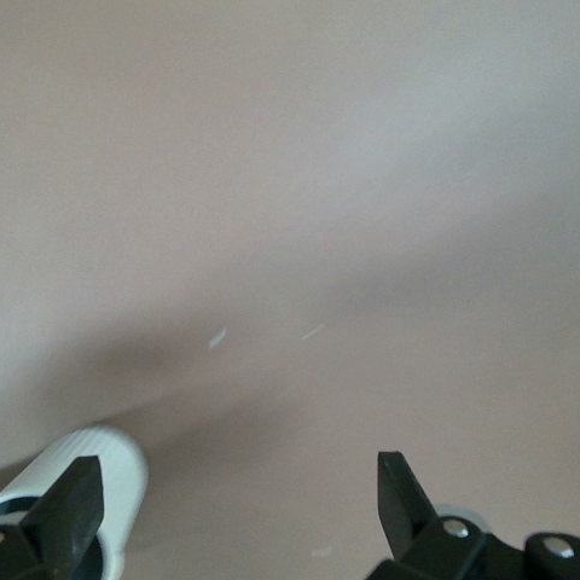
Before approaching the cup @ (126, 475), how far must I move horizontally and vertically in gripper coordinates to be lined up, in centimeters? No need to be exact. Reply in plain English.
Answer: To center the cup @ (126, 475) on the tool axis, the gripper moves 9 cm left and 9 cm down.
